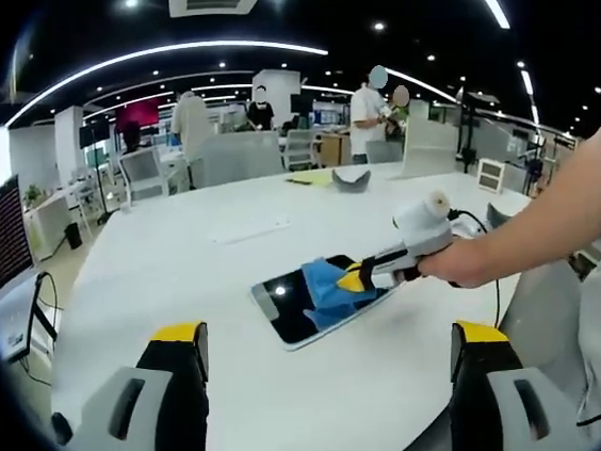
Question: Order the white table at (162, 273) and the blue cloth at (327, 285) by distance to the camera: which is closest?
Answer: The blue cloth

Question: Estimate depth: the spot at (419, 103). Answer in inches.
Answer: 187.3 inches

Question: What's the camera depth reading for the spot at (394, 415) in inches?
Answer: 7.4 inches

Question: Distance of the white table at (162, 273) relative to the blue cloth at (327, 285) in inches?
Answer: 15.6 inches

